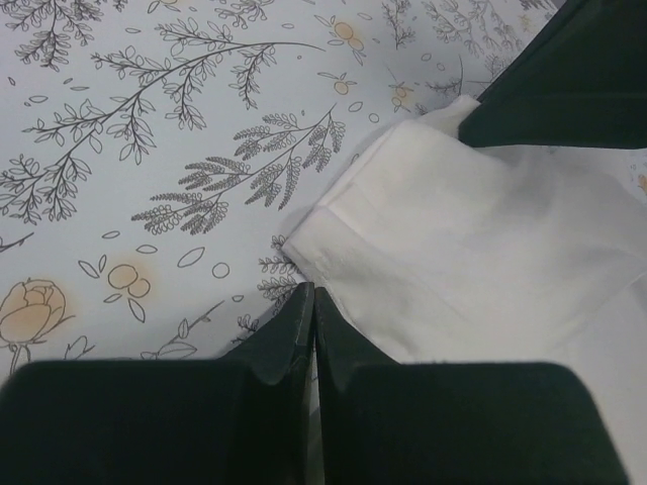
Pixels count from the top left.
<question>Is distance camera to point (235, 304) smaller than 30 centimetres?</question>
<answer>Yes.</answer>
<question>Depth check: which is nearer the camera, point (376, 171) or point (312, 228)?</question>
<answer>Point (312, 228).</answer>
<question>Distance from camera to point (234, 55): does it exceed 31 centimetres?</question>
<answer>No.</answer>
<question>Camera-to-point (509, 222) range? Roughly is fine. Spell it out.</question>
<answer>Twenty centimetres.</answer>
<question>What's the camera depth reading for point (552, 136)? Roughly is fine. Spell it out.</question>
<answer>Nineteen centimetres.</answer>
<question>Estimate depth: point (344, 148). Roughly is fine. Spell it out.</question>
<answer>Nineteen centimetres.</answer>
